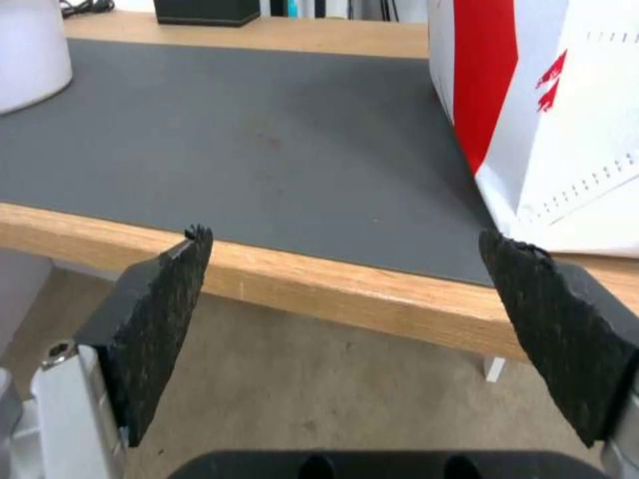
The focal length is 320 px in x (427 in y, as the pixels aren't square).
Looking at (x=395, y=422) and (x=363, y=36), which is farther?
(x=395, y=422)

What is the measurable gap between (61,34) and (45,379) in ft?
1.604

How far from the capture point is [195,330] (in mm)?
1208

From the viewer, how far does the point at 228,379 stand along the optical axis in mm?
1092

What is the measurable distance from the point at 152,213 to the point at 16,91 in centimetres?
25.9

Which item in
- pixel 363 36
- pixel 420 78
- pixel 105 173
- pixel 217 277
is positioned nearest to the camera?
pixel 217 277

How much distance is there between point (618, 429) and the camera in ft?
0.250

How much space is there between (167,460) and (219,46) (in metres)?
0.873

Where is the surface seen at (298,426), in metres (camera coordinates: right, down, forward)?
(-0.071, 0.440, 0.999)

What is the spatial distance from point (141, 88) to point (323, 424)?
856mm

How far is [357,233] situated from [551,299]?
160 mm

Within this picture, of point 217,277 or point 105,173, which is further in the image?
point 105,173

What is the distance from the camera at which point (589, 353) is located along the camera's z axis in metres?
0.080

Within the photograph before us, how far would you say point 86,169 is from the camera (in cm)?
30.1

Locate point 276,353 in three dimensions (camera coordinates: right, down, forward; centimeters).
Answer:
(-15.9, 30.8, 114.5)

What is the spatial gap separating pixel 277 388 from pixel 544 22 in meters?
1.043

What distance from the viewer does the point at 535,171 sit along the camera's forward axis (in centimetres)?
20.0

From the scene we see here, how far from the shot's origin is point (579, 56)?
0.558ft

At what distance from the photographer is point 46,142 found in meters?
0.339

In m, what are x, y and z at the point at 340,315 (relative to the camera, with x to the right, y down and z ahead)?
(0.014, 0.041, 0.228)

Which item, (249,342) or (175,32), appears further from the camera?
(249,342)

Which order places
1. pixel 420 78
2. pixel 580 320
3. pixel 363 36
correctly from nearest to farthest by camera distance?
pixel 580 320
pixel 420 78
pixel 363 36

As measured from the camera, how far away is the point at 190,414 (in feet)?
3.360
